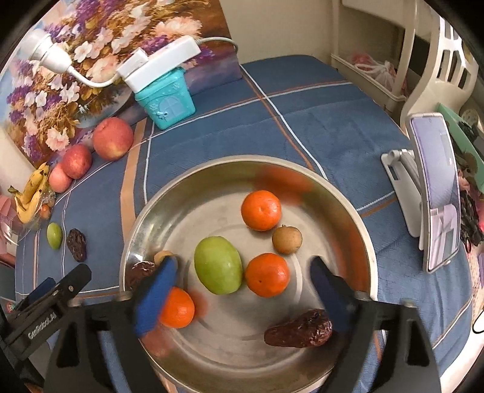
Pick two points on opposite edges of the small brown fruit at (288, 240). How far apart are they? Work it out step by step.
Physical size ~ 2.7 cm
Endpoints: (271, 238), (302, 242)
Size in the image = sqrt((302 - 271)**2 + (242 - 238)**2) = 31 px
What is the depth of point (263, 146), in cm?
21.4
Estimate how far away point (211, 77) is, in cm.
28.3
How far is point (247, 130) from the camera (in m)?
0.230
